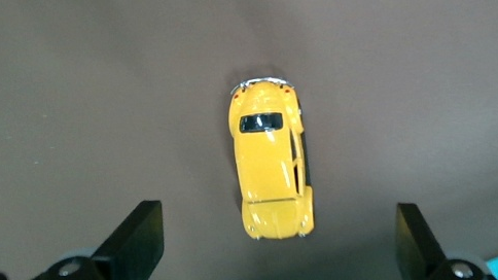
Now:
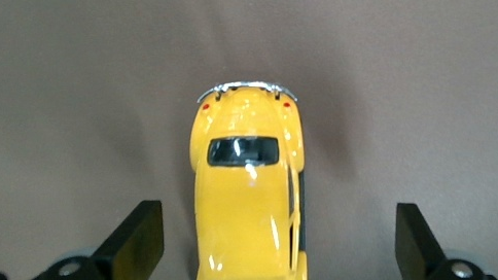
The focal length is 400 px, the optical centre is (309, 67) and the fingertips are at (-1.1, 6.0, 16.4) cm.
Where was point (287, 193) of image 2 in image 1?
[290, 146]
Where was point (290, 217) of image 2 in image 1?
[294, 161]
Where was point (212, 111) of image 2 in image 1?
[240, 99]
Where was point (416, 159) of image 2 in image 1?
[383, 118]
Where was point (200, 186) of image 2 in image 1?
[237, 146]
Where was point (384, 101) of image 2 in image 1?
[356, 81]
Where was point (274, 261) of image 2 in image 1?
[285, 187]
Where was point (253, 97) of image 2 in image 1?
[266, 88]
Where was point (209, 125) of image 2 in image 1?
[239, 108]
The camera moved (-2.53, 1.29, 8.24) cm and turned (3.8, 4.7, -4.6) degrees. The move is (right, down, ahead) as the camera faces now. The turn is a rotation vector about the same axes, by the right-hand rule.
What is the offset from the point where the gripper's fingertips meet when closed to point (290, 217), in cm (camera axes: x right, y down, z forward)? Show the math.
Match in image 1: (294, 161)
Lens distortion: small
Corrected for the turn = (294, 161) rotated by (-3.8, -4.7, 4.6) degrees = (252, 187)
Disparity in x = 252 - 290 = -38 px
Pixels from centre = 252 - 309 = -57 px
Depth = (focal length · move right - pixels from centre · move ahead) / disparity = (400 · (-2.53) - (-57) · 8.24) / (-38) = (-1012 - (-469.68)) / (-38) = -542.32 / (-38) = 14.3 cm
Right of the camera = (x - centre x) · depth / focal length = (290 - 309) · 14.3 / 400 = -0.7 cm
Down from the camera = (y - centre y) · depth / focal length = (217 - 67) · 14.3 / 400 = 5.4 cm
Offset = (right, down, depth) - fingertips = (-0.7, 5.4, 14.3) - (-1.1, 6.0, 16.4) = (0.4, -0.6, -2.1) cm
Would the fingertips close on that exact spot? yes
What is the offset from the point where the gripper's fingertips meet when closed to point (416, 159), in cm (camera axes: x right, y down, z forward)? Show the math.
Match in image 1: (383, 118)
Lens distortion: small
Corrected for the turn = (383, 118) rotated by (-3.8, -4.7, 4.6) degrees = (345, 149)
Disparity in x = 345 - 416 = -71 px
Pixels from centre = 345 - 309 = 36 px
Depth = (focal length · move right - pixels from centre · move ahead) / disparity = (400 · (-2.53) - 36 · 8.24) / (-71) = (-1012 - 296.64) / (-71) = -1308.64 / (-71) = 18.4 cm
Right of the camera = (x - centre x) · depth / focal length = (416 - 309) · 18.4 / 400 = 4.9 cm
Down from the camera = (y - centre y) · depth / focal length = (159 - 67) · 18.4 / 400 = 4.2 cm
Offset = (right, down, depth) - fingertips = (4.9, 4.2, 18.4) - (-1.1, 6.0, 16.4) = (6.0, -1.8, 2.0) cm
Would the fingertips close on that exact spot? no
